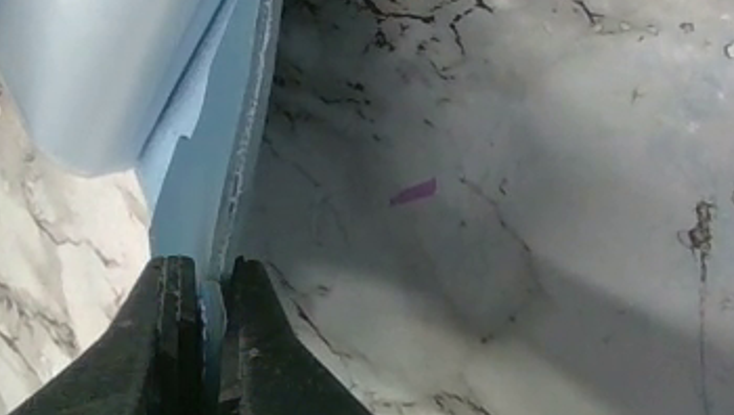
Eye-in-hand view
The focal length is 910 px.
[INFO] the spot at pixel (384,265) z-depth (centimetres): 17.1
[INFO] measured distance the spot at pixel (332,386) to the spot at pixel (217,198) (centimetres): 6.7
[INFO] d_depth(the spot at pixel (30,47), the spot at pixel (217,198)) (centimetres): 3.6
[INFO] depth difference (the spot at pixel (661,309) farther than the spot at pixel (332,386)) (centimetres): 4.2
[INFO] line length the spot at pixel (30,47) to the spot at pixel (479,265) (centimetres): 10.6
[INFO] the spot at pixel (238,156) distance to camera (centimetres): 15.2
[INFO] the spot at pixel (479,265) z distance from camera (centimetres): 15.5
